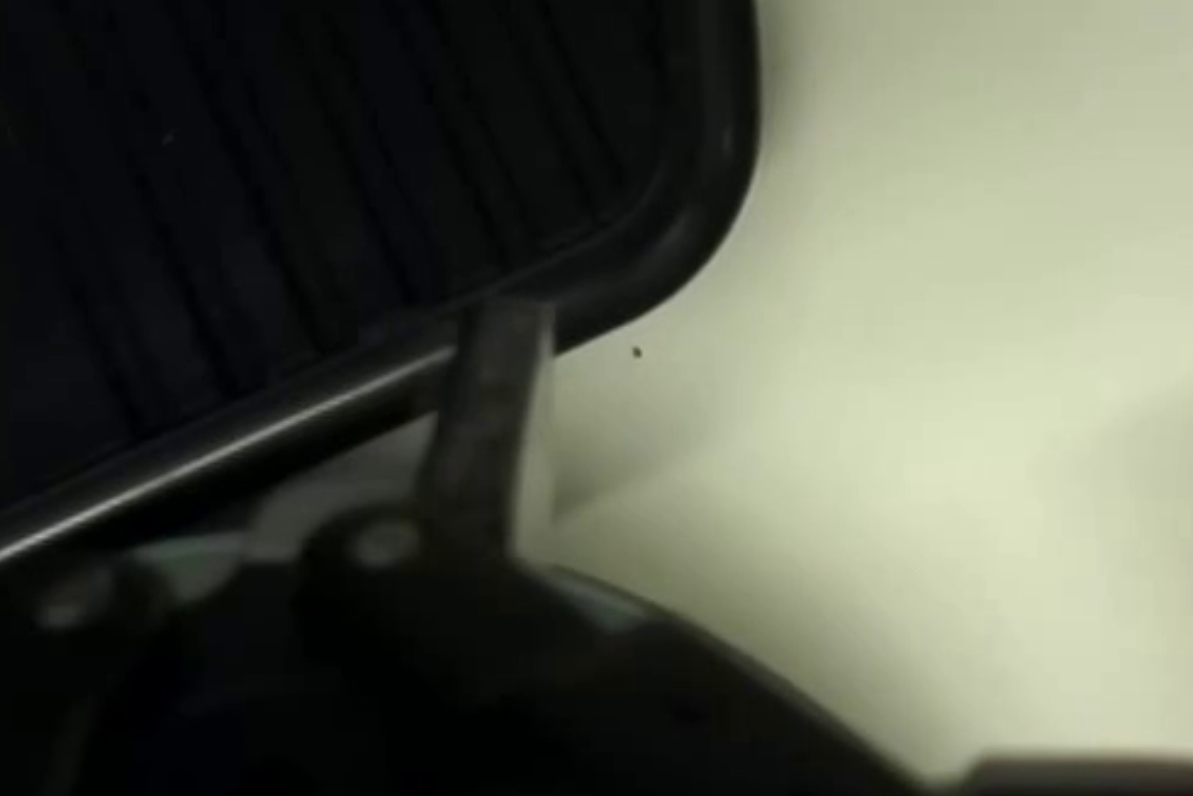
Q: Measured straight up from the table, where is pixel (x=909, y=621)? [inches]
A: 0.0 inches
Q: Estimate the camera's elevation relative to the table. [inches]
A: 12.0 inches
